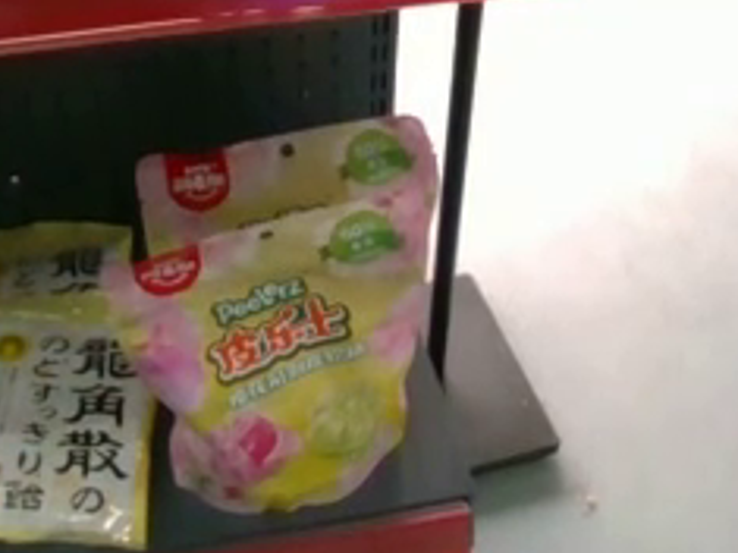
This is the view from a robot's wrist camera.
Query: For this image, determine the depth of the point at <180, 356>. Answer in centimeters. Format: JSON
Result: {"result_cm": 56.3}
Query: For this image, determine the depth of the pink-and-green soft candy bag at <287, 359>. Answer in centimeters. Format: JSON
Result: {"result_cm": 59.0}
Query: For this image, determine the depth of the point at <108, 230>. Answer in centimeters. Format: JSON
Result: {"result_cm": 80.2}
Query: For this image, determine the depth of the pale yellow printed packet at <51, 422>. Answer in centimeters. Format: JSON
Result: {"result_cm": 66.4}
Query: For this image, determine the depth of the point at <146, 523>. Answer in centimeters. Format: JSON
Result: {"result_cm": 63.8}
